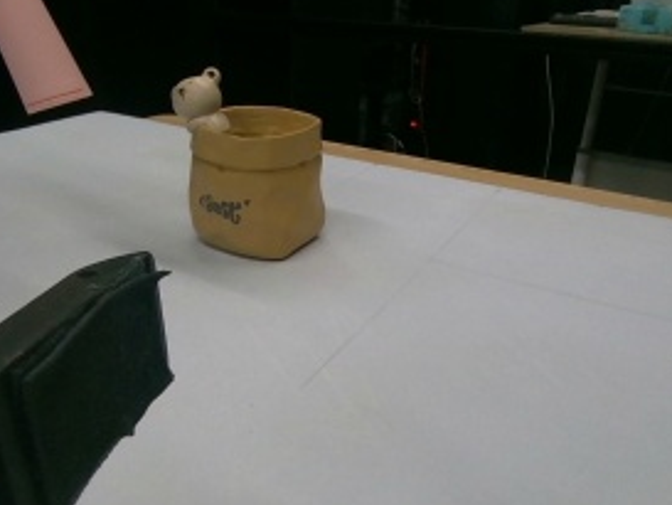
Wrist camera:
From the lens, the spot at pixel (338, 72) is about 1.607 m away.
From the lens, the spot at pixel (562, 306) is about 0.275 m away.
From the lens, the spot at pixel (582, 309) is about 0.271 m away.
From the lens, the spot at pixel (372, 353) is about 0.245 m away.
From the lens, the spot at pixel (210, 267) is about 0.324 m away.
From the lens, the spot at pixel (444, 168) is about 0.540 m away.
